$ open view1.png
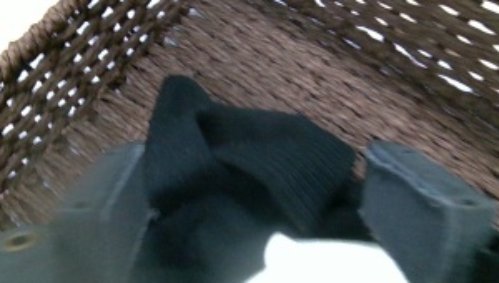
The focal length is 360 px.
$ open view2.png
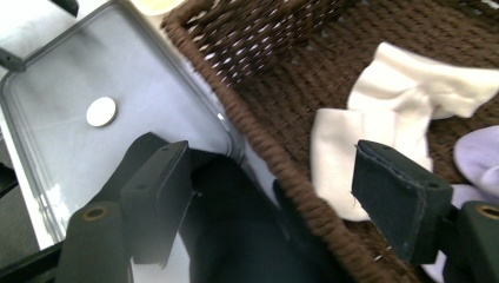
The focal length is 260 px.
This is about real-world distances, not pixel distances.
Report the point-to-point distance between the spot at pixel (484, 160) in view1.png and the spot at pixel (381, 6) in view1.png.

0.088 metres

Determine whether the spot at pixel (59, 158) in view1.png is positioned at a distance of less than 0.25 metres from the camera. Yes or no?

Yes

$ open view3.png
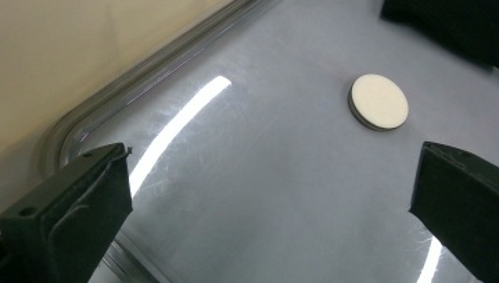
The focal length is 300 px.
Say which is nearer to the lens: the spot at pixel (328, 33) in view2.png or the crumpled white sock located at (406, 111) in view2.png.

The crumpled white sock located at (406, 111) in view2.png

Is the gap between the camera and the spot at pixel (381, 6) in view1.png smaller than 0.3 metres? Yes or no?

Yes

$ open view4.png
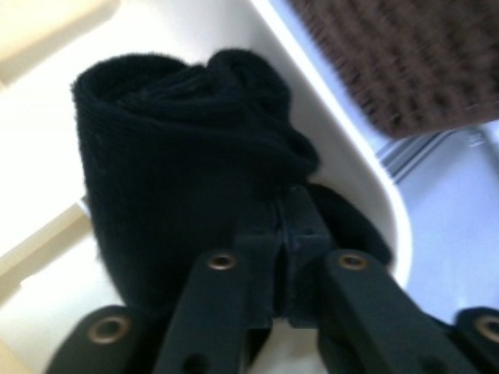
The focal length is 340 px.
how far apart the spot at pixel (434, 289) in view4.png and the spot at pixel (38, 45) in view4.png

0.216 metres

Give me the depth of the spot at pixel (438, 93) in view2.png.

0.191 metres

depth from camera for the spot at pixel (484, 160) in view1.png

0.178 metres

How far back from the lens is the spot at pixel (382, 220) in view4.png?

0.075 metres

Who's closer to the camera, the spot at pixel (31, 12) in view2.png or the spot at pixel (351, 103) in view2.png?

The spot at pixel (351, 103) in view2.png

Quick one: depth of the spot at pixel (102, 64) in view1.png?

0.175 metres

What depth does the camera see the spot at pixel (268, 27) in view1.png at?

0.208 metres

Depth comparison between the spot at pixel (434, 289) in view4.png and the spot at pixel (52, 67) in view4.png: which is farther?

The spot at pixel (434, 289) in view4.png

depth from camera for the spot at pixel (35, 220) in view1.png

0.173 metres

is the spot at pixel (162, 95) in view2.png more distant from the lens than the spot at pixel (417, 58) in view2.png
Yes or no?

Yes

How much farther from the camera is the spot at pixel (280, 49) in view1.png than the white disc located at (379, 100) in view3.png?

0.029 metres

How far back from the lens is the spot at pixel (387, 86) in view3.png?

0.179 metres

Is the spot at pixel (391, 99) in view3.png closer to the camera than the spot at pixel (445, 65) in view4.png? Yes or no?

No

